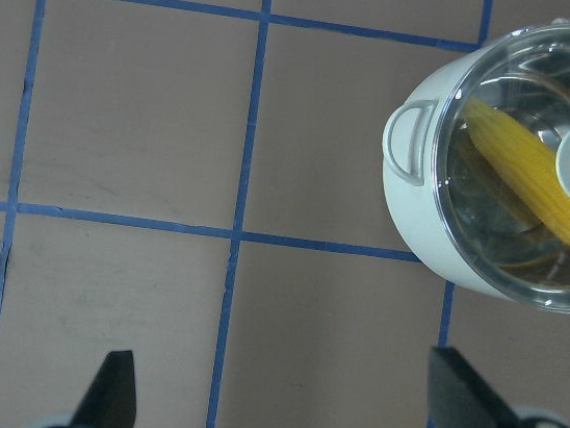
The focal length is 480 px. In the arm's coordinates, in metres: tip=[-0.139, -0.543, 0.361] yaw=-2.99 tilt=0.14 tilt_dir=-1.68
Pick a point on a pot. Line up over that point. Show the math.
Pot: pixel (414, 218)
Where the gripper would land: (240, 249)
Error right in the picture ≈ 0.158 m
Error up in the picture ≈ 0.036 m
Picture right, in the arm's axes = (cos(yaw), sin(yaw)) = (cos(-2.99), sin(-2.99)) = (-0.989, -0.151)
Picture up, in the arm's axes = (-sin(yaw), cos(yaw)) = (0.151, -0.989)
Move = error right × picture right + error up × picture up = 0.158 × (-0.989, -0.151) + 0.036 × (0.151, -0.989) = (-0.151, -0.059) m
Goal = tip + move = (-0.139, -0.543) + (-0.151, -0.059) = (-0.290, -0.602) m
Length of the move = √((-0.151)² + (-0.059)²) = 0.162 m
Lined up before the move (within 0.02 m)? 0.162 ≥ 0.02, so no
